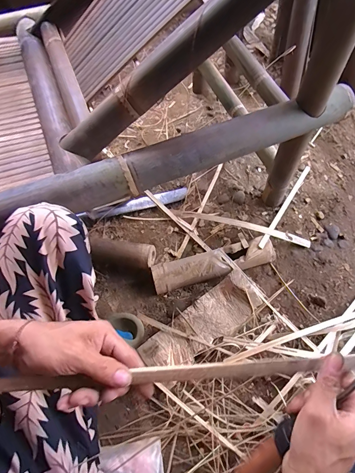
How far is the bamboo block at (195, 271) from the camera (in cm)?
75.2
